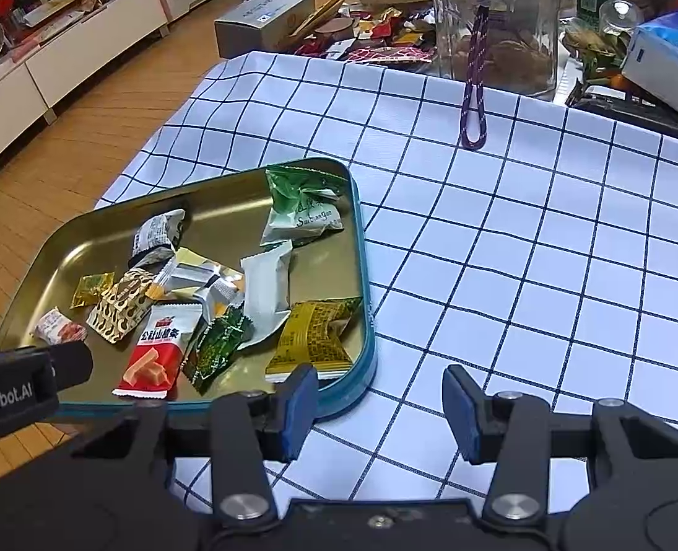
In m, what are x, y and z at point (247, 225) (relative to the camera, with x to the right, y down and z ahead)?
(-0.076, -0.041, 0.380)

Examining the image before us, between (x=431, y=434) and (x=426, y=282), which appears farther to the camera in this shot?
(x=426, y=282)

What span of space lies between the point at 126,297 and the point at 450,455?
254mm

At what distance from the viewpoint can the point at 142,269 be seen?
1.201 ft

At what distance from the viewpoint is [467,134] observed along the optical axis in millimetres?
357

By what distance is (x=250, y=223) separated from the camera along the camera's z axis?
0.380m

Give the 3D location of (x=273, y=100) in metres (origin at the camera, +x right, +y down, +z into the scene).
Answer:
(-0.064, -0.165, 0.417)

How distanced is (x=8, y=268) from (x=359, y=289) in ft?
3.625

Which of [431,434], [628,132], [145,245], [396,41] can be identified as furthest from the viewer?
[396,41]

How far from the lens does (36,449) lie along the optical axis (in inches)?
24.73

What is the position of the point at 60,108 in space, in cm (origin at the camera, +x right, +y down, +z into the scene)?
(-121.3, -69.6, 163.3)

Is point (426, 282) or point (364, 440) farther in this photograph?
point (426, 282)

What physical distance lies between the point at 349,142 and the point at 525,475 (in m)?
0.358

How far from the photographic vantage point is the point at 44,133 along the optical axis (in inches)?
59.41

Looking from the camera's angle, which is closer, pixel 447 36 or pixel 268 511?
pixel 268 511

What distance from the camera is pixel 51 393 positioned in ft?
0.402

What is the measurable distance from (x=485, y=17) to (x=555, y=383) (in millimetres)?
281

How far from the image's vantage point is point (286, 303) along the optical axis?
307mm

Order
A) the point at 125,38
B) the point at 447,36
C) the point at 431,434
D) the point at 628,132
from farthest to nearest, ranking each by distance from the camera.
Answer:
the point at 125,38 → the point at 447,36 → the point at 628,132 → the point at 431,434

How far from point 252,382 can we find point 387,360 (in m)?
0.086

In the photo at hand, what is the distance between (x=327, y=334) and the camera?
10.18 inches

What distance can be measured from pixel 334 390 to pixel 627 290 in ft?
0.653

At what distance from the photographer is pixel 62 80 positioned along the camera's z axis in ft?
4.996
